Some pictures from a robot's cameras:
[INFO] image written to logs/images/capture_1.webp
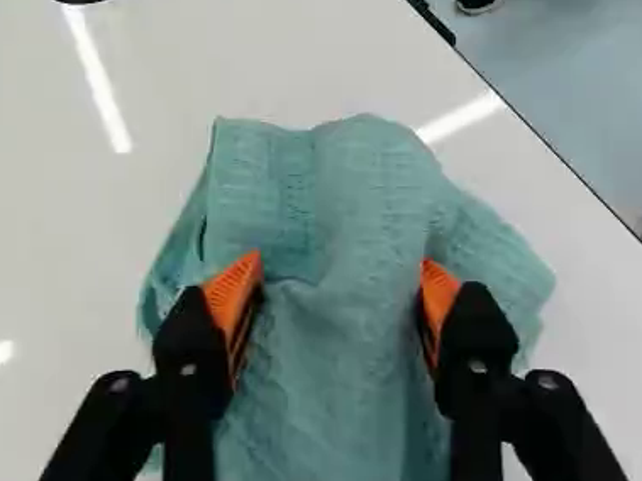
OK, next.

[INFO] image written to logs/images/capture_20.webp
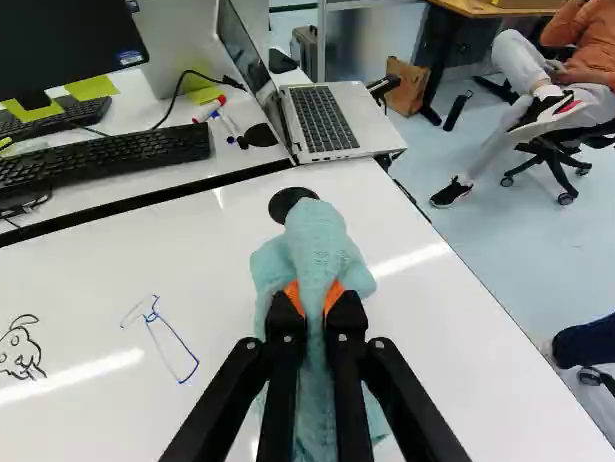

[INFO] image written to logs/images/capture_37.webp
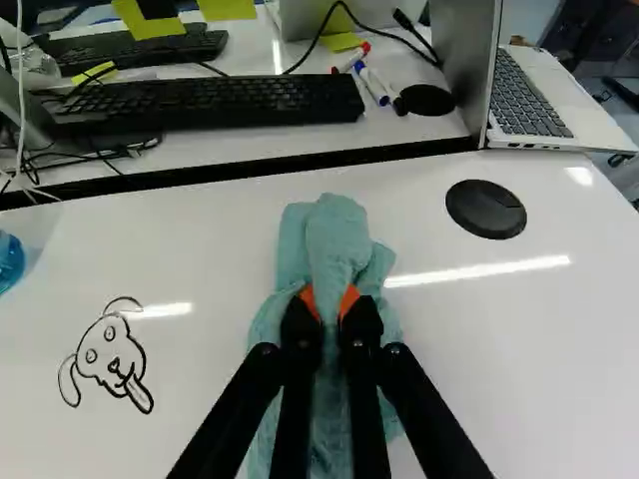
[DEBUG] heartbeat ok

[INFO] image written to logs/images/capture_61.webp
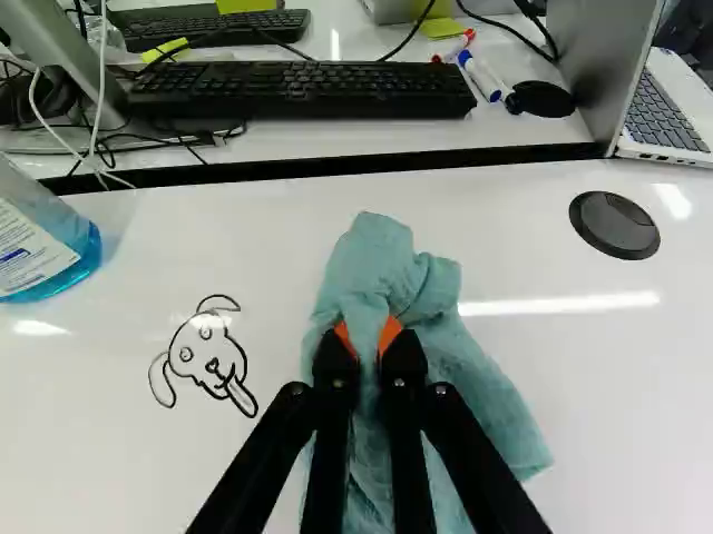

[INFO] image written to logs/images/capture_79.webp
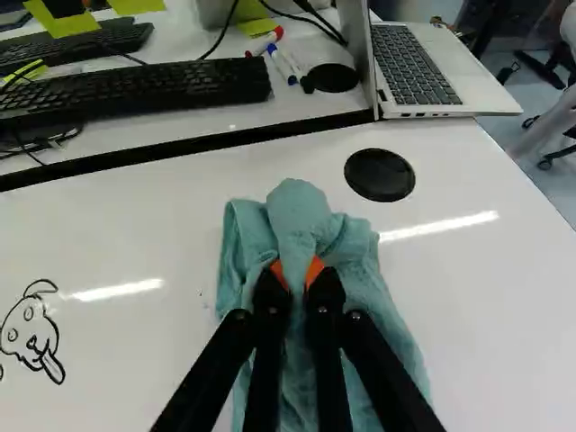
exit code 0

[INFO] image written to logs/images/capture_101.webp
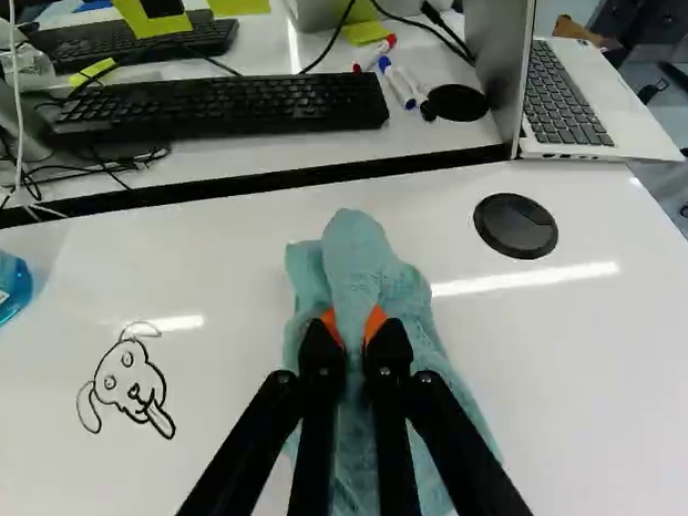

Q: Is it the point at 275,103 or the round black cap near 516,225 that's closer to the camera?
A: The round black cap near 516,225 is nearer.
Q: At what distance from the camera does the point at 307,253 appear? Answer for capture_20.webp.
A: The depth is 6.1 inches.
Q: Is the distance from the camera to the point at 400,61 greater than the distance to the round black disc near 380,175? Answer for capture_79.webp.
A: Yes.
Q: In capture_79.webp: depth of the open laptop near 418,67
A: Estimated at 14.5 inches.
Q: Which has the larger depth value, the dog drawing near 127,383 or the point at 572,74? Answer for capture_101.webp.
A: The farther one is the point at 572,74.
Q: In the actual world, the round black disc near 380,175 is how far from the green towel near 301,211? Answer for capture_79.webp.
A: It's about 6.2 inches.
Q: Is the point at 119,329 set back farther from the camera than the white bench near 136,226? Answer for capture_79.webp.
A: No.
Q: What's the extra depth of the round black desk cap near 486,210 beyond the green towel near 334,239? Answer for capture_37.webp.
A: Depth difference is 4.5 inches.
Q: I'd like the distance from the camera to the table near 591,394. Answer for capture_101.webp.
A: It's about 8.2 inches away.
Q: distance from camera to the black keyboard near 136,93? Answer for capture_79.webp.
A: Somewhere near 12.1 inches.
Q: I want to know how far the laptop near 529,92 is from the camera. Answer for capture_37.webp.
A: I'd estimate 14.7 inches.
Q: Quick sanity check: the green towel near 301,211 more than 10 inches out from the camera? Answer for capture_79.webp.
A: No.
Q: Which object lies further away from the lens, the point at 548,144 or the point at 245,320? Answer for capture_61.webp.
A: The point at 548,144 is further.
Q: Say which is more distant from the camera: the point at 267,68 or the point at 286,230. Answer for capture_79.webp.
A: That would be the point at 267,68.
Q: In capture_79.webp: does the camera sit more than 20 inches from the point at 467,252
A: No.
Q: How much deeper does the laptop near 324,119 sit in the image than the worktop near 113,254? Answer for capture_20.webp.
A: Something like 7.1 inches.
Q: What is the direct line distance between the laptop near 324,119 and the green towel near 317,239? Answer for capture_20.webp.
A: I get 17.9 inches.
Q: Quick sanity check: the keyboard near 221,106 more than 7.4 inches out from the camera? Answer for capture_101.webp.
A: Yes.
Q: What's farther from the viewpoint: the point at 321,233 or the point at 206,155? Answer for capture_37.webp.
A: the point at 206,155
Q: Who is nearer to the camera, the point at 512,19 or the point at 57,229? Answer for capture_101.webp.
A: The point at 512,19 is closer to the camera.
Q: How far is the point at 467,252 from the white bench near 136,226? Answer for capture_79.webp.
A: ~14.5 inches
